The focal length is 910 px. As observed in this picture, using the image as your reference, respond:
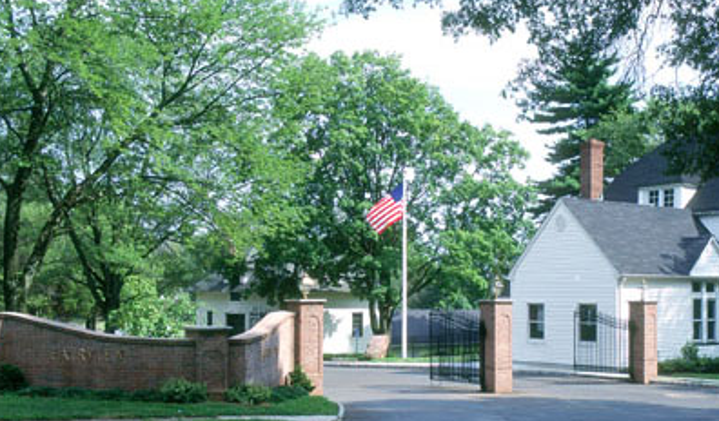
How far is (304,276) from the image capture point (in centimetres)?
4608

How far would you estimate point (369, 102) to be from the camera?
4342 cm

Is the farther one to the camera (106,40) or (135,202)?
(135,202)

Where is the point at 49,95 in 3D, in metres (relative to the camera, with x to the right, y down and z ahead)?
(-8.18, -3.06, 24.90)

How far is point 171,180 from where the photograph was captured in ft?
87.6

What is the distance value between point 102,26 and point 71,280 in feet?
80.0

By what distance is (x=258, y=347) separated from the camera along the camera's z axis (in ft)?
62.8

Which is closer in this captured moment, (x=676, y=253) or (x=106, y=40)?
(x=106, y=40)

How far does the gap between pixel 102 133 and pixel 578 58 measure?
75.7 ft

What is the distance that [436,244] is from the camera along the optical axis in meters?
43.8

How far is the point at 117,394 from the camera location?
60.5 feet

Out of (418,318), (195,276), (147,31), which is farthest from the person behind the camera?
(418,318)

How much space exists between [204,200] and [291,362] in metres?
7.61

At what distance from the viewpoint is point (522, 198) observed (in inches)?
1781

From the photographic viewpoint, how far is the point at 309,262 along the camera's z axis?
43132 millimetres

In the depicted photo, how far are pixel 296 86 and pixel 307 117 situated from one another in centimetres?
1320

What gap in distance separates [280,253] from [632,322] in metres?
20.3

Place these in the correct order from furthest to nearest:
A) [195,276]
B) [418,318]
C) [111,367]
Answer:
[418,318]
[195,276]
[111,367]

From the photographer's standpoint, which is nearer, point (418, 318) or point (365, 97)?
point (365, 97)

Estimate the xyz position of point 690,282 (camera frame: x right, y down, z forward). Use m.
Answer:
(12.32, 2.67, 33.02)

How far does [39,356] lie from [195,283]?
33.3 metres

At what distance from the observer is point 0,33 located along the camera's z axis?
21963mm

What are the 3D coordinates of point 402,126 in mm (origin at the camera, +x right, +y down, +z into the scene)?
(2039, -4015, 43265)
